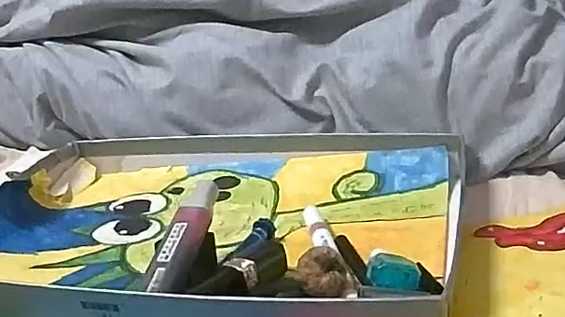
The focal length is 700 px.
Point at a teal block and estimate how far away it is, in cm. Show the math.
Location: (390, 272)
Opposite edges: (368, 268), (423, 280)
Apparent size = √((423 - 368)² + (280 - 268)²) = 56 px
Real size ≈ 3.2 cm
Depth = focal length × real size / apparent size = 700 × 3.2 / 56 = 40.0 cm
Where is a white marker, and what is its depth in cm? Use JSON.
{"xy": [320, 221], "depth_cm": 46.6}
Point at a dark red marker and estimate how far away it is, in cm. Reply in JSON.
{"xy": [182, 240], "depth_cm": 40.5}
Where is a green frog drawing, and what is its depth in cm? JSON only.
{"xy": [117, 216], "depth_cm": 53.7}
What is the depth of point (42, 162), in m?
0.581
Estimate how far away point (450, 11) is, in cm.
58.0
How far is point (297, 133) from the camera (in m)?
0.581
